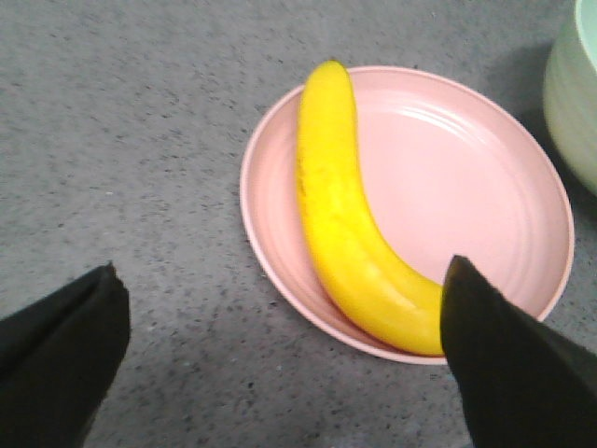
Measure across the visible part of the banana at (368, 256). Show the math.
Real size ≈ 15.3 cm
Endpoints: (300, 99), (410, 351)
Size in the image = √((410 − 300)² + (351 − 99)²) = 275 px
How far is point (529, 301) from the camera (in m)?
0.257
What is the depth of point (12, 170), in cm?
27.2
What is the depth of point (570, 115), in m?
0.263
